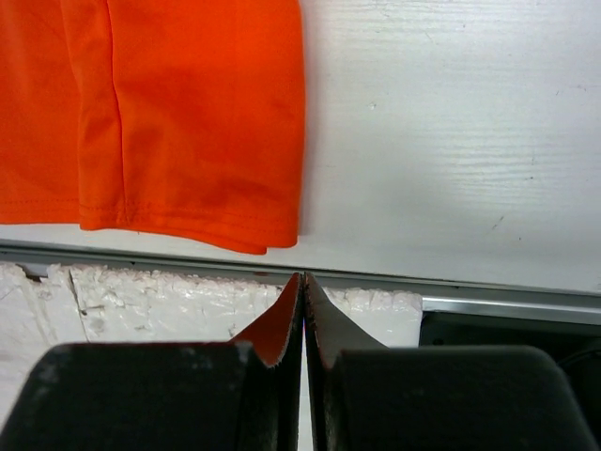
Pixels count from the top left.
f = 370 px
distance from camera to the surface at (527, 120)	177 millimeters
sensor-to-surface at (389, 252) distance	216 millimeters
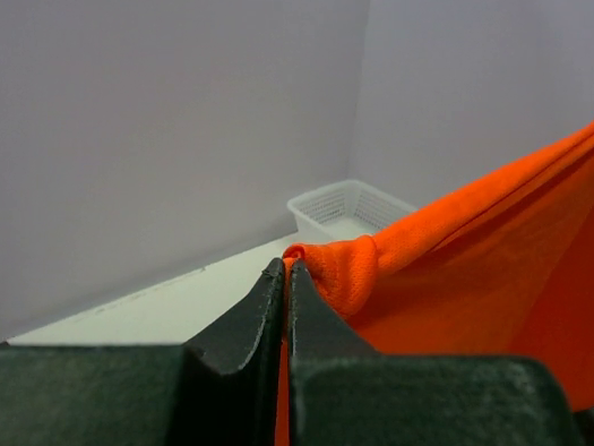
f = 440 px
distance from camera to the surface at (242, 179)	1006 millimeters
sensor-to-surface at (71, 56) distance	680 millimeters
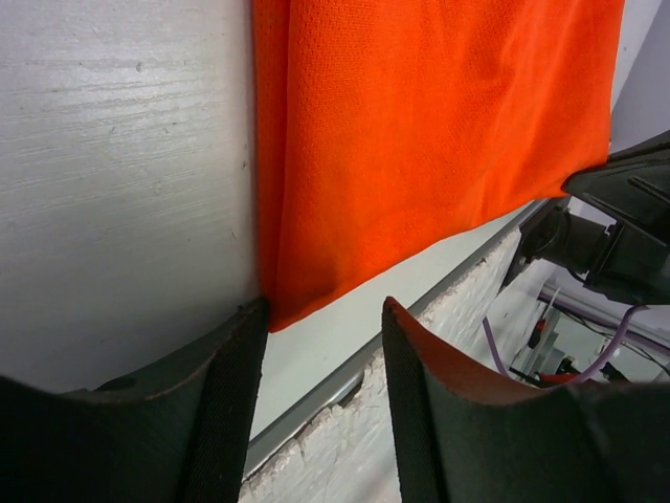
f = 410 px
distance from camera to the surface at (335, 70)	113 millimeters
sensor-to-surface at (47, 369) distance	96 millimeters
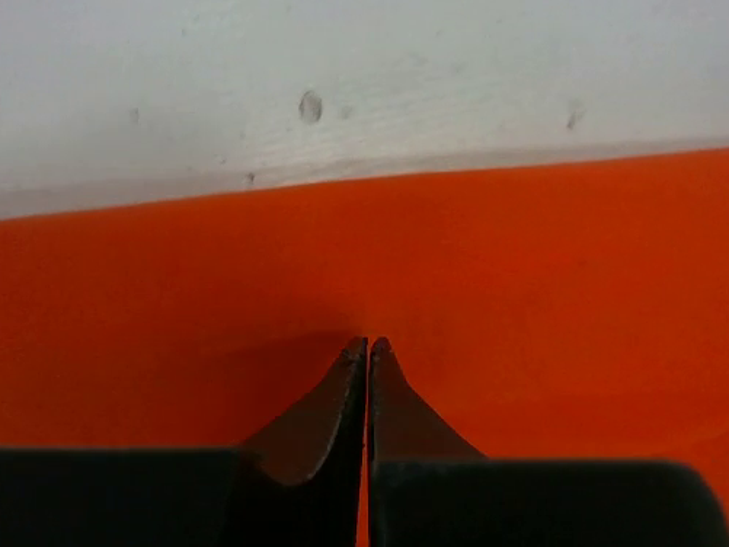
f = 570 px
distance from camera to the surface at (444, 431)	88 millimeters
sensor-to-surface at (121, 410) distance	154 millimeters
